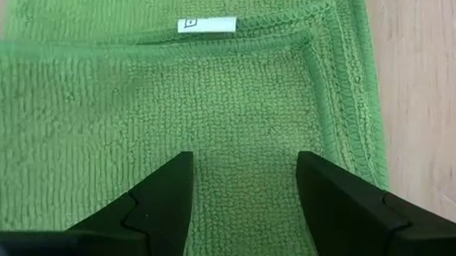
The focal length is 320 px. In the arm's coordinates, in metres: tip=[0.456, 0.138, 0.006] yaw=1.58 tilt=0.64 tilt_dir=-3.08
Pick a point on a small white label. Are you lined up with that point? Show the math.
Small white label: at (207, 25)
Spot straight below the gripper: (251, 164)
Offset right in the picture: about -0.016 m
Offset up in the picture: about 0.049 m
Picture right, in the arm's axes = (cos(yaw), sin(yaw)) = (cos(1.58), sin(1.58)) = (-0.009, 1.000)
Picture up, in the arm's axes = (-sin(yaw), cos(yaw)) = (-1.000, -0.009)
Move = offset right * picture right + offset up * picture up = -0.016 * (-0.009, 1.000) + 0.049 * (-1.000, -0.009) = (-0.049, -0.016) m
Target = tip + move = (0.456, 0.138) + (-0.049, -0.016) = (0.407, 0.122) m
Distance to move = sqrt((-0.049)^2 + (-0.016)^2) = 0.052 m
Lined up (within 0.02 m)? 0.052 >= 0.02, so no
